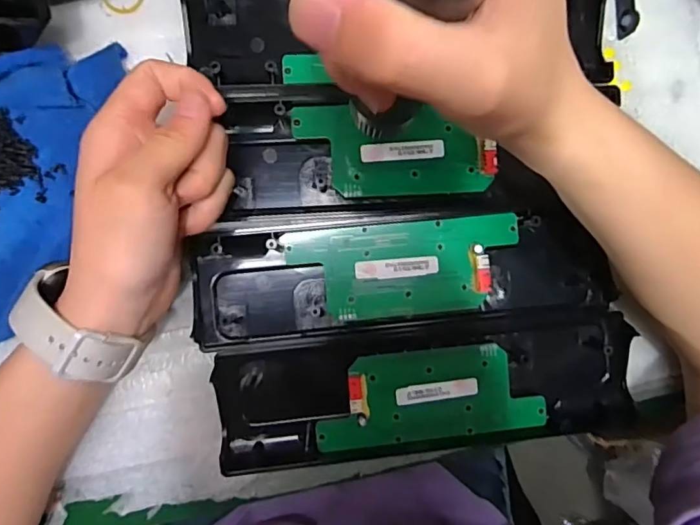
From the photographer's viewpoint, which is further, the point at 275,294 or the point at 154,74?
the point at 275,294

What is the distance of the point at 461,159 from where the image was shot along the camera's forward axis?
0.30 metres

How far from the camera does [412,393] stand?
30.4cm

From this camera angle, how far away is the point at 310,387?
1.022ft

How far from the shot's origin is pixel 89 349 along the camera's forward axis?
229 mm

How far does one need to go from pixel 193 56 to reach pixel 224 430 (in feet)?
0.71

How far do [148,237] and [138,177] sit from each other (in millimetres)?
25

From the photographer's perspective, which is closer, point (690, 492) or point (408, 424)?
point (690, 492)

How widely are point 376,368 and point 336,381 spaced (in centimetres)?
2.7

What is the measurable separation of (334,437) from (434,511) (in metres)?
0.18

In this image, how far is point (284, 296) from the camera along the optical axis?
12.25 inches

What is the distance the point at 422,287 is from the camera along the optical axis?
0.992ft

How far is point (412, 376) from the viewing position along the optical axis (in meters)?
0.30

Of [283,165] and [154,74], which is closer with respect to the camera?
[154,74]

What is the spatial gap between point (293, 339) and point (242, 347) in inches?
1.18

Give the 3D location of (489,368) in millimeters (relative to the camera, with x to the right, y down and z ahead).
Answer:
(83, 64, 304)

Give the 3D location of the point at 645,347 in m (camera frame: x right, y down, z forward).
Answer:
(0.189, 0.054, 0.320)

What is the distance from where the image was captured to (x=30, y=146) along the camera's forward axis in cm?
30.3

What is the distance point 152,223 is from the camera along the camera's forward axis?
21.6cm

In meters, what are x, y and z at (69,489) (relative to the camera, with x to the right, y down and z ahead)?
(-0.166, 0.135, 0.313)

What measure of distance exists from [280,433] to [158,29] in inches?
9.80
